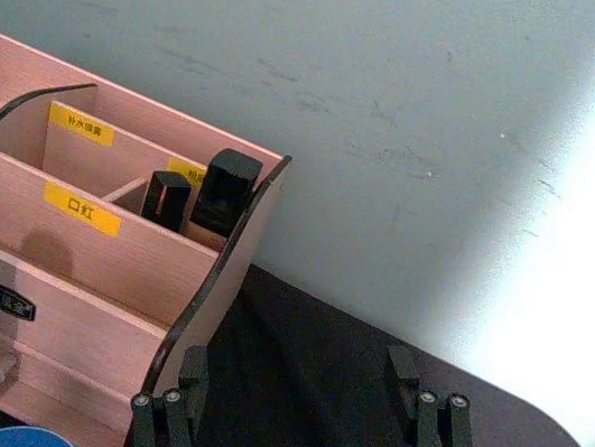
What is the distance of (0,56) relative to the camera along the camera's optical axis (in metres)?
0.34

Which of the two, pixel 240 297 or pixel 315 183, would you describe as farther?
pixel 315 183

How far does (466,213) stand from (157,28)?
324mm

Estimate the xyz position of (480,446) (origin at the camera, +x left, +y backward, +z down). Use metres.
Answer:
(-0.142, -0.350, 0.174)

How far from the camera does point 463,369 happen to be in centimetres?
45.1

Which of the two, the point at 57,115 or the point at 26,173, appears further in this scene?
the point at 57,115

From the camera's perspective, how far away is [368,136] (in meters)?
0.39

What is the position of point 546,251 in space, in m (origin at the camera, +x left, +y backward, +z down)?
(-0.215, -0.390, 0.024)

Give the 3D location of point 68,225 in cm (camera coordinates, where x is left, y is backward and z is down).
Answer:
(13.5, -25.4, 0.1)

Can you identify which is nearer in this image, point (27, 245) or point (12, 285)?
point (12, 285)

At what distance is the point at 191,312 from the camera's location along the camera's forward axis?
0.685 ft

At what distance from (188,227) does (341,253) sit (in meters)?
0.20

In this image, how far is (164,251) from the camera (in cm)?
24.8

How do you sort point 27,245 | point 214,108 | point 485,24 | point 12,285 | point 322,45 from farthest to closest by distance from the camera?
point 214,108
point 322,45
point 485,24
point 27,245
point 12,285

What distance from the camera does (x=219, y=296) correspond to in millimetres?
264

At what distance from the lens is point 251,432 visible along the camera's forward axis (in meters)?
0.28

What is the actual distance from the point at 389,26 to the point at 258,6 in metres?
0.11

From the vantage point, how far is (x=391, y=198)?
40.4 centimetres

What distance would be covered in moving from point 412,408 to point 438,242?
0.29 metres

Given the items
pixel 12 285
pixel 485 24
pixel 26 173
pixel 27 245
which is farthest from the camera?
pixel 485 24

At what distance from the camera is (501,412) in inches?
15.52

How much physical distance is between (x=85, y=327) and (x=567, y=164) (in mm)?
366

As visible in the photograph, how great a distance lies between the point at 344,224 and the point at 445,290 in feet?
0.38
